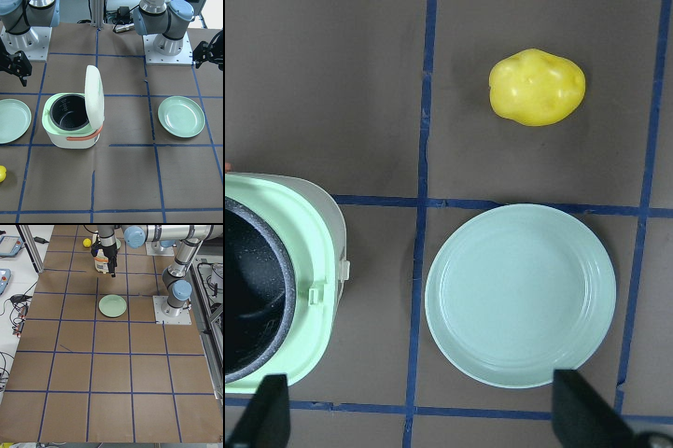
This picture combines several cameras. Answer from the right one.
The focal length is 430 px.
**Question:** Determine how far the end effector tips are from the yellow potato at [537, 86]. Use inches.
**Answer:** Approx. 13.1 in

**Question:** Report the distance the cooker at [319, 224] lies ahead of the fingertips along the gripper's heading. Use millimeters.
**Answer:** Approx. 148 mm

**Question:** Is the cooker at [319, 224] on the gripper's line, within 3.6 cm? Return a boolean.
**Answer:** False

